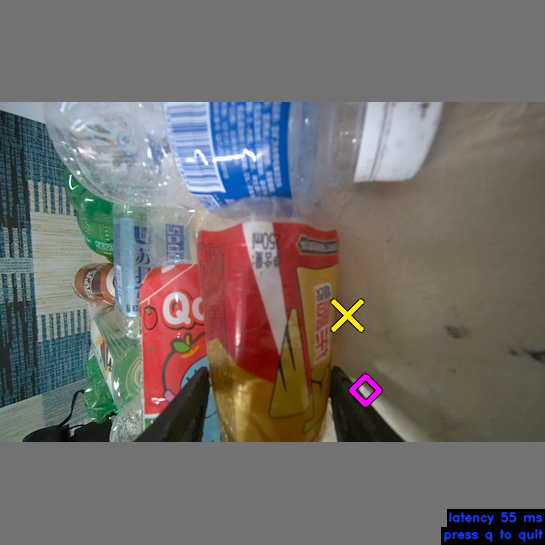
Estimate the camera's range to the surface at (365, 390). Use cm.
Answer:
Approximately 10 cm
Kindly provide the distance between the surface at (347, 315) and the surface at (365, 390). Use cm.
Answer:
Approximately 4 cm
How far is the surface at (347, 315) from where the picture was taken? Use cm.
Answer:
Approximately 10 cm
